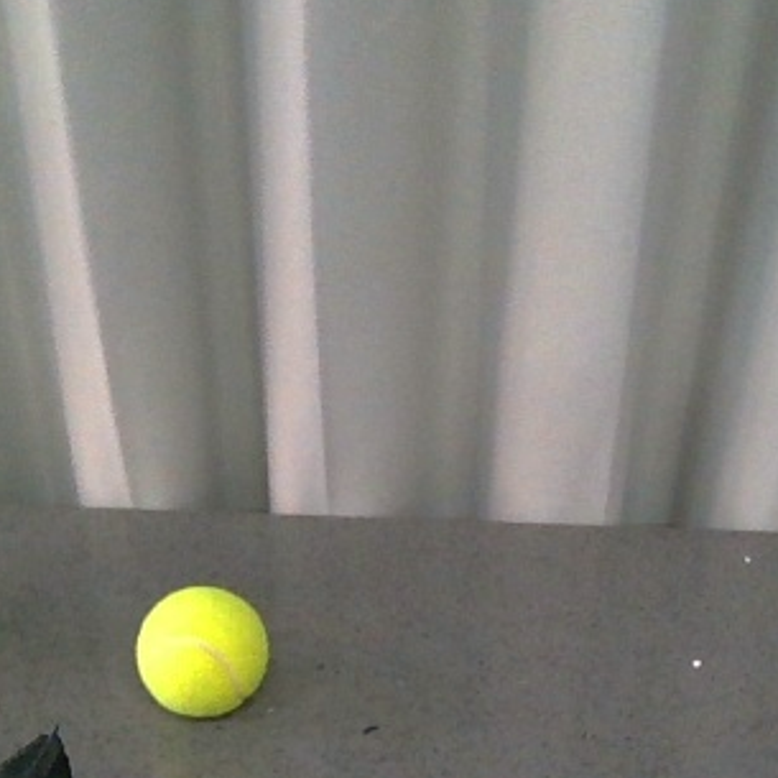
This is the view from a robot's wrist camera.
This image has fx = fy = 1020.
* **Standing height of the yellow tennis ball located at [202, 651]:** 5.8 centimeters
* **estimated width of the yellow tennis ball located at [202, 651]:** 6.6 centimeters
